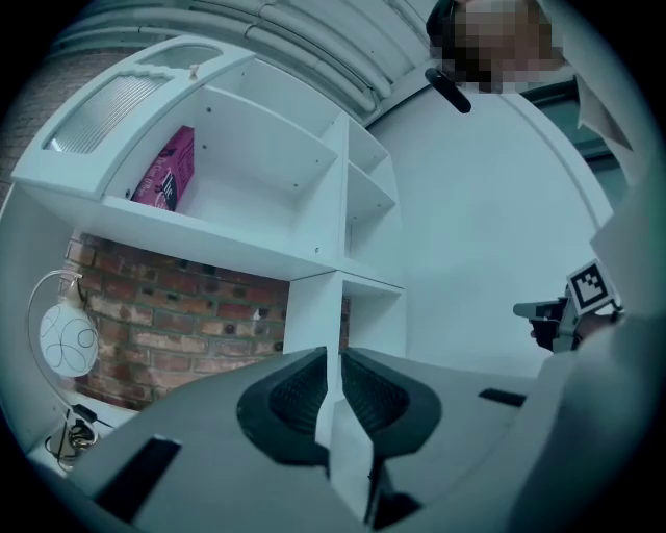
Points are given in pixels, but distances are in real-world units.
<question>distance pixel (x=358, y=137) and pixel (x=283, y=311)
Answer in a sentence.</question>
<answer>The 3D distance between pixel (x=358, y=137) and pixel (x=283, y=311) comes to 31.5 in.</answer>
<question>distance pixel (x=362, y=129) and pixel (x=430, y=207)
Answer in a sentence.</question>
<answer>The 3D distance between pixel (x=362, y=129) and pixel (x=430, y=207) comes to 18.3 in.</answer>
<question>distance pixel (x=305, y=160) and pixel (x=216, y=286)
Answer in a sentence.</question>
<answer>The 3D distance between pixel (x=305, y=160) and pixel (x=216, y=286) comes to 18.5 in.</answer>
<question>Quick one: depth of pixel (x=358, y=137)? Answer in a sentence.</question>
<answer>From where the picture was taken, pixel (x=358, y=137) is about 22.9 in away.</answer>
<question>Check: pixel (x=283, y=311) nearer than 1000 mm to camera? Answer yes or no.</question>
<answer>yes</answer>
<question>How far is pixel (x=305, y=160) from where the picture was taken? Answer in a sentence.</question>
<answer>The distance between the lens and pixel (x=305, y=160) is 16.2 in.</answer>
